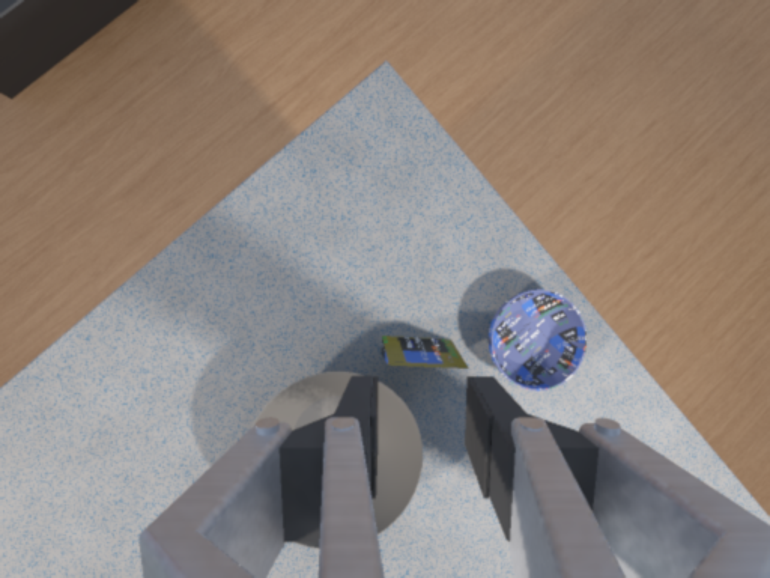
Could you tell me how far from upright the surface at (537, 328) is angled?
90 deg.

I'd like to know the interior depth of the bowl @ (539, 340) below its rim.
35mm.

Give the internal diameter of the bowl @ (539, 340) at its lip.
111mm.

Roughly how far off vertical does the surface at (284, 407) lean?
38 deg.

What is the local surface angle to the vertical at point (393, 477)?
36 deg.

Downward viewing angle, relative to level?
83 deg.

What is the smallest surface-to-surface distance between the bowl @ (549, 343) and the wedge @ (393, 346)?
36mm.

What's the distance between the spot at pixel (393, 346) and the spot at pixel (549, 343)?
201mm.

